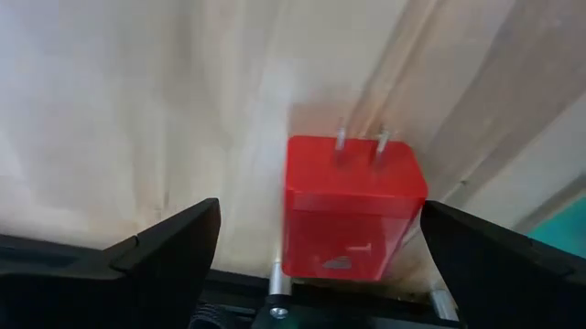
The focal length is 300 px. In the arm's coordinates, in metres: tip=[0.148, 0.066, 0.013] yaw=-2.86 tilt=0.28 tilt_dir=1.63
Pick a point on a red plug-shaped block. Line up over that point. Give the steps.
Red plug-shaped block: at (352, 215)
Where the gripper would land: (322, 219)
Error right in the image ≈ 0.010 m
Error up in the image ≈ 0.006 m
Image right, in the arm's axes = (cos(yaw), sin(yaw)) = (cos(-2.86), sin(-2.86)) = (-0.961, -0.278)
Image up, in the arm's axes = (-sin(yaw), cos(yaw)) = (0.278, -0.961)
Move = error right × image right + error up × image up = 0.010 × (-0.961, -0.278) + 0.006 × (0.278, -0.961) = (-0.008, -0.009) m
Goal = tip + move = (0.148, 0.066) + (-0.008, -0.009) = (0.140, 0.057) m
Length of the move = √((-0.008)² + (-0.009)²) = 0.012 m
Lined up to begin with (within 0.02 m)? 0.012 < 0.02, so yes
